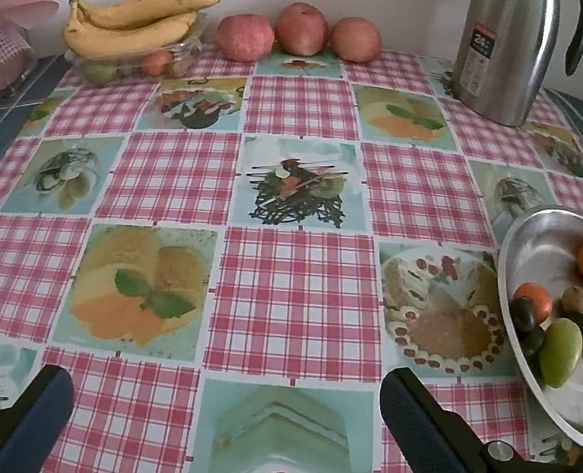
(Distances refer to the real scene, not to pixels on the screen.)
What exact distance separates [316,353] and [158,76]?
0.406m

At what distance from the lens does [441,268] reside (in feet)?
1.001

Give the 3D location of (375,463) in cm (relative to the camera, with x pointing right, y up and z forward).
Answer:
(5.9, -14.0, 20.9)

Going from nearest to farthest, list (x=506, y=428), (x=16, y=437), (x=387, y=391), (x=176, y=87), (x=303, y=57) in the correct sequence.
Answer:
(x=16, y=437), (x=387, y=391), (x=506, y=428), (x=176, y=87), (x=303, y=57)

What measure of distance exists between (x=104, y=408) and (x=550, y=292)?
0.381m

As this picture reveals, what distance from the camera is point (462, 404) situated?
0.236 metres

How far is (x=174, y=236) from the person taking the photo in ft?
1.002

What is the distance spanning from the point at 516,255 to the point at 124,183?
369 millimetres

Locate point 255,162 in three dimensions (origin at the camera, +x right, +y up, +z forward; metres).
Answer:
(-0.034, 0.071, 0.364)

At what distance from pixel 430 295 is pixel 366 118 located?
219mm

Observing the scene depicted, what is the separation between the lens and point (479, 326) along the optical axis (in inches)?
10.83

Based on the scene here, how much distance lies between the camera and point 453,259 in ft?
1.021

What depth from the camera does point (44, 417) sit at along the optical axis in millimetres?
72

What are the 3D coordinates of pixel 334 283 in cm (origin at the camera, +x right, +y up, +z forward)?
(3.3, -3.5, 29.0)

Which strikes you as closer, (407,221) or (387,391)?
(387,391)

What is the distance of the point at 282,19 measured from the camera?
1.562ft

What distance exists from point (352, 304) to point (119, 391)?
177mm

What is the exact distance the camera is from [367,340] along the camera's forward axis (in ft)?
0.862

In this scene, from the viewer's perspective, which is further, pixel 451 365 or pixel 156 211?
pixel 156 211

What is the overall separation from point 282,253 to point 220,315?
0.071 meters

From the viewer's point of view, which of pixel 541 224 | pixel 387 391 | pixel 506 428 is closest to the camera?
pixel 387 391

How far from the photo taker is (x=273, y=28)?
522 mm

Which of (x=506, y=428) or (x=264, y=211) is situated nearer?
(x=506, y=428)
